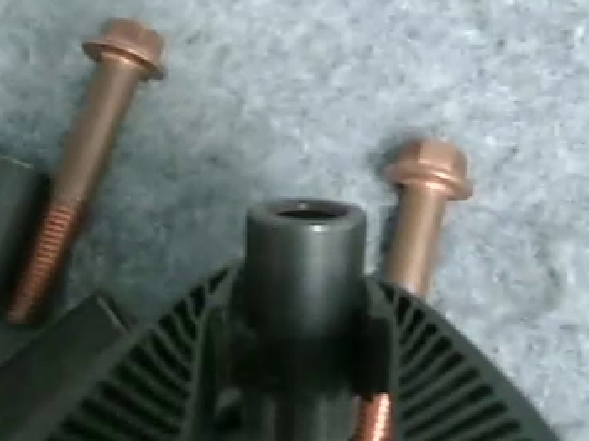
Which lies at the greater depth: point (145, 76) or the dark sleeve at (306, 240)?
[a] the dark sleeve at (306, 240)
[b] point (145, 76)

b

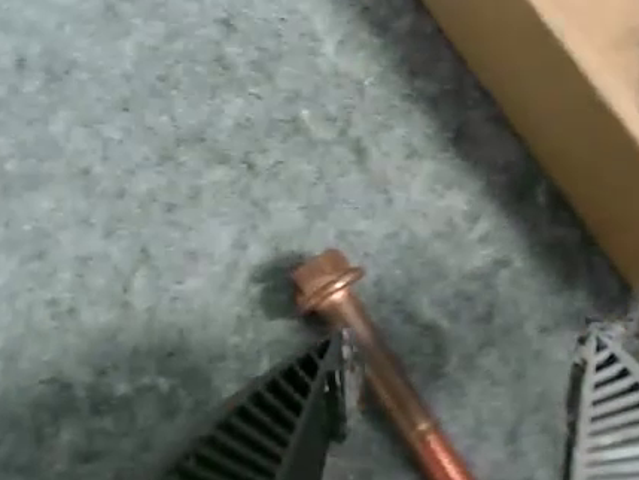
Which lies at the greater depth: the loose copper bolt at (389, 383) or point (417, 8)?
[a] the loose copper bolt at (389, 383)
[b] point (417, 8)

b

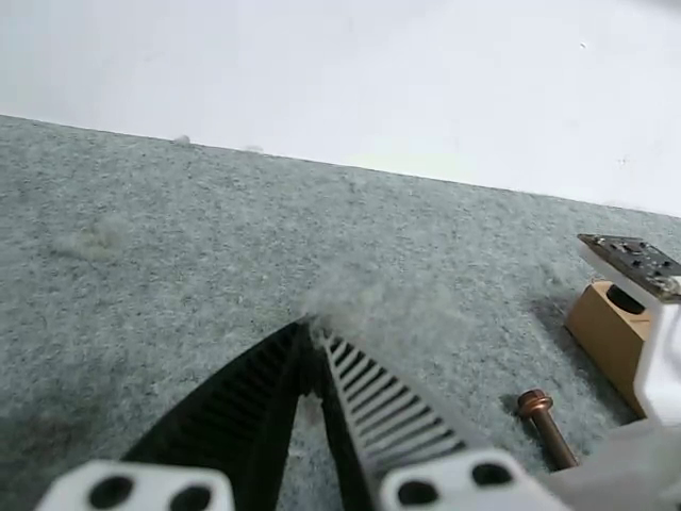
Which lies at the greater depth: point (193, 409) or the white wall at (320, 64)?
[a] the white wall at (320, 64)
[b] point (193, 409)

a

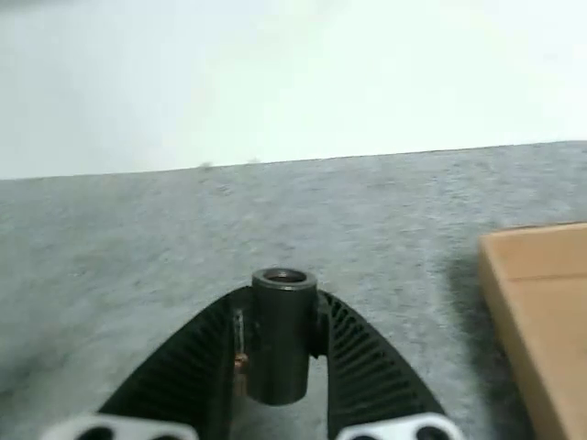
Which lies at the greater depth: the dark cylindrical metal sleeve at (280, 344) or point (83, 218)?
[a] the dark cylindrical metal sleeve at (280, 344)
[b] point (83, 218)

b

